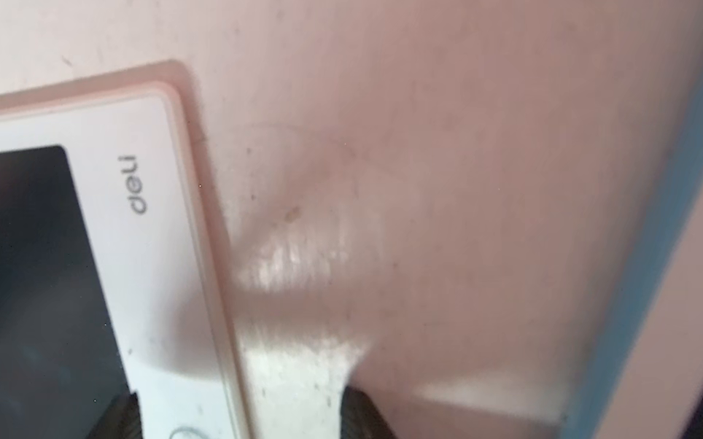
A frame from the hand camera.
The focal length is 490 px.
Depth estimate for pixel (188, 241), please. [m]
0.098
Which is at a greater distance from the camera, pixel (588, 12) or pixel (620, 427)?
pixel (620, 427)
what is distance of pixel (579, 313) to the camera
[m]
0.087
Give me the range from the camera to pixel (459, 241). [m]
0.086
